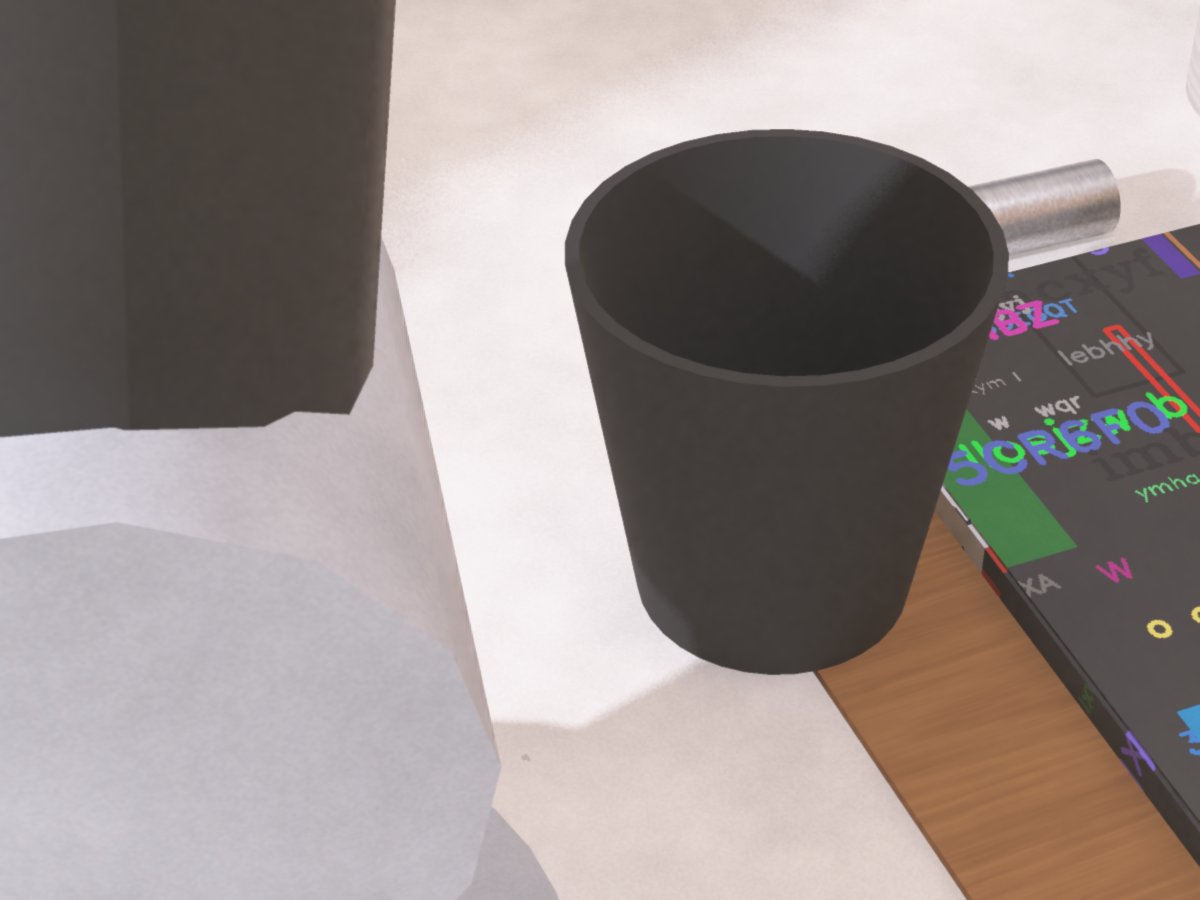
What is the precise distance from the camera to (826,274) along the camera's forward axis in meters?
0.464

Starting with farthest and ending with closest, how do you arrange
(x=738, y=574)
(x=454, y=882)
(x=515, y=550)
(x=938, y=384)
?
1. (x=515, y=550)
2. (x=738, y=574)
3. (x=938, y=384)
4. (x=454, y=882)

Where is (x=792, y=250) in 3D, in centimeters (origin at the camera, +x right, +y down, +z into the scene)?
(4.3, -4.4, 46.3)

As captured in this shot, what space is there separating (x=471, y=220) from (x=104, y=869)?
1.188 feet

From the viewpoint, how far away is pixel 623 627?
47.0cm

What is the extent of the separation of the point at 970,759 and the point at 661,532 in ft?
0.263

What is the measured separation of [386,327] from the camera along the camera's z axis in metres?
0.288

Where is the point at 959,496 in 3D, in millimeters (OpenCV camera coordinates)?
(83, 11, 483)

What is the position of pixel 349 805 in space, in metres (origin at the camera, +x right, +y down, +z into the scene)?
(-0.030, 0.043, 0.253)

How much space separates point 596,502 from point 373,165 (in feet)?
0.863

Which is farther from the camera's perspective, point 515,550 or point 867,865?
point 515,550

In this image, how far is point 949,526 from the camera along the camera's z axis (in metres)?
0.487

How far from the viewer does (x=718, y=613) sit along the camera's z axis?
442mm

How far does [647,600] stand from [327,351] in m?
0.225

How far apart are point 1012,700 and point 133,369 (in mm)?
269

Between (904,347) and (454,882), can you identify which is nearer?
(454,882)

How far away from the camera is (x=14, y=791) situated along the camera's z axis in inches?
9.45

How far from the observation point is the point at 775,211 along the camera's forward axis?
459 mm

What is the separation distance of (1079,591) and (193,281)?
283 mm

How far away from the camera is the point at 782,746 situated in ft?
1.449

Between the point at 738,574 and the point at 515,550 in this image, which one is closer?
the point at 738,574

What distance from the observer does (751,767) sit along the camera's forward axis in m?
0.438

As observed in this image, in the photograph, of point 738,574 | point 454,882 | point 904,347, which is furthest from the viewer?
point 904,347
